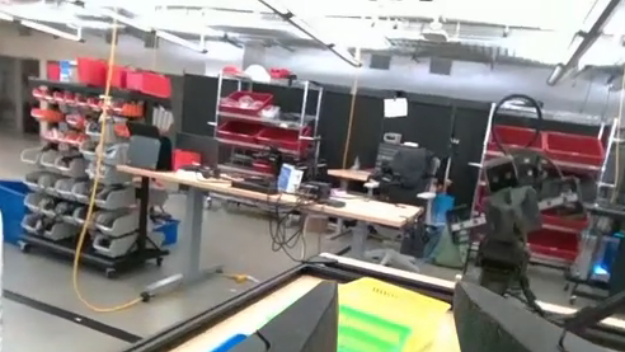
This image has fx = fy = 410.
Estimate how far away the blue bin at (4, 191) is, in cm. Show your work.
Real size ≈ 45.9 cm
Opposite edges: (5, 181), (5, 242)
Size in pixels = 242 - 181 = 61 px
Depth = focal length × real size / size in pixels = 410 × 45.9 / 61 = 308.5 cm
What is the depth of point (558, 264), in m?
3.951
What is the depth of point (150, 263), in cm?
306.8
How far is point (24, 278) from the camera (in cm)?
250.5
